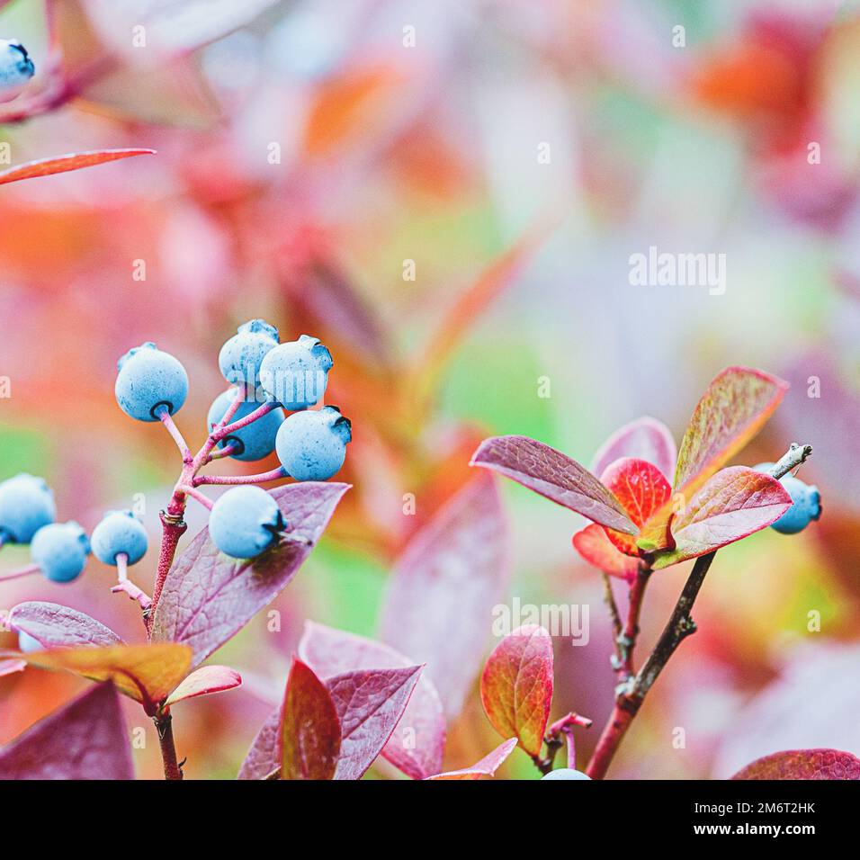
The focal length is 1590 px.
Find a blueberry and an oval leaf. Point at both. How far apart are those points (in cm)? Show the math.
Blueberry: pixel (150, 382), depth ≈ 23.7 cm
Oval leaf: pixel (233, 582), depth ≈ 22.5 cm
Gap across the image ≈ 3.1 cm
Depth gap = 23.7 − 22.5 = 1.2 cm
Straight-line distance = √(gap across the image² + depth gap²) = √(3.1² + 1.2²) = 3.3 cm
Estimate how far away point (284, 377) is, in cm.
22.5
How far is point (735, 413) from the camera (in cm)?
23.5
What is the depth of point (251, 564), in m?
0.225
